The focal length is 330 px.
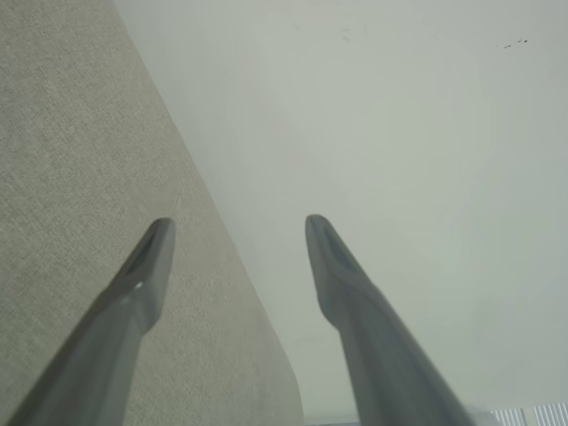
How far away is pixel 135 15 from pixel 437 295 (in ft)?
2.976

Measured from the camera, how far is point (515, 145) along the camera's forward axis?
65.6 cm

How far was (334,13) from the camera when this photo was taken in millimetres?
516

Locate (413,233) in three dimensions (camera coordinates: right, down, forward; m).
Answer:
(0.285, 0.044, 0.766)

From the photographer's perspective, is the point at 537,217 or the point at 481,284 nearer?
the point at 537,217

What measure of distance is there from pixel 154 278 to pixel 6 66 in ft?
0.601

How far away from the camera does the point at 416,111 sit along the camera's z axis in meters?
0.611

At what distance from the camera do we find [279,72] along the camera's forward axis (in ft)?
1.846

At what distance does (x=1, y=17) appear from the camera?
0.172 meters

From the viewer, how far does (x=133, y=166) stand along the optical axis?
0.898 ft

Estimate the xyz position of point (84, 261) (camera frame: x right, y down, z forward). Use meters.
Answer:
(-0.125, 0.031, 0.198)

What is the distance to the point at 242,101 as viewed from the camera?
58.9cm

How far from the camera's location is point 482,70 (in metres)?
0.577

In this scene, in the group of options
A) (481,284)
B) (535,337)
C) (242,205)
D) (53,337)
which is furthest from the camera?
(535,337)

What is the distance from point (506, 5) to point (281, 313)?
2.629ft

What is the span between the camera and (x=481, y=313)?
3.038ft

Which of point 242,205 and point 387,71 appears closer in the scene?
point 387,71

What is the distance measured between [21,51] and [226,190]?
0.514 m

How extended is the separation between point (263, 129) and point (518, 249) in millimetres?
655

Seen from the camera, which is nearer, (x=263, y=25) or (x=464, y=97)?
(x=263, y=25)

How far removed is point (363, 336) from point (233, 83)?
57.0 cm

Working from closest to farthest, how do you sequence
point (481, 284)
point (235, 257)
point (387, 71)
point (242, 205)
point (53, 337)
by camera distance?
point (53, 337)
point (235, 257)
point (387, 71)
point (242, 205)
point (481, 284)

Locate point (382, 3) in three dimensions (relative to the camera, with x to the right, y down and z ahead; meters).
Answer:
(0.153, -0.326, 0.512)
